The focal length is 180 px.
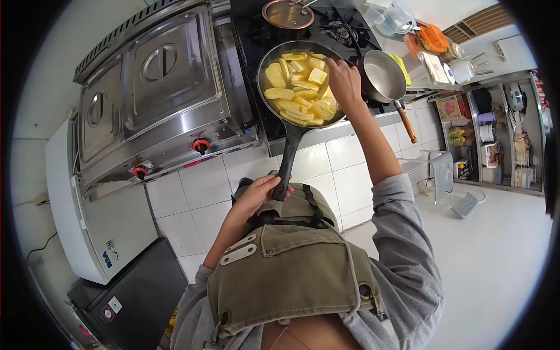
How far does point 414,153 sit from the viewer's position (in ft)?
4.91

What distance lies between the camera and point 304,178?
1404 millimetres

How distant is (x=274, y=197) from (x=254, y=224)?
0.08 m

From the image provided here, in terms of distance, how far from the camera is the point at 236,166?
1.35 m

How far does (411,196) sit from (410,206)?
2.2cm

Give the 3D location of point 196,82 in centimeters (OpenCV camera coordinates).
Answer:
(-18.1, -18.9, 30.3)

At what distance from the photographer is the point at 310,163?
1.40 m

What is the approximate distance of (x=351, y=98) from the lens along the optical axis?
338 mm

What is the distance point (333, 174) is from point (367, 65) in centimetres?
98.1

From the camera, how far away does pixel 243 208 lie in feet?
1.21

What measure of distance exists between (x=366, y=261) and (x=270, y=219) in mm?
259

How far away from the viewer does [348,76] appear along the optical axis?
1.064ft

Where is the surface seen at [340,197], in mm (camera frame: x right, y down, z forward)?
(472, 202, 1431)

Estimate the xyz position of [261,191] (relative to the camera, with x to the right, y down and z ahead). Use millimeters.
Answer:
(-49, 38, 384)

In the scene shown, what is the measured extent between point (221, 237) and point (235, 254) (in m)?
0.14

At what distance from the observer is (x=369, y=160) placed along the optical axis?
0.35m

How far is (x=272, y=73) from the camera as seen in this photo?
18.19 inches
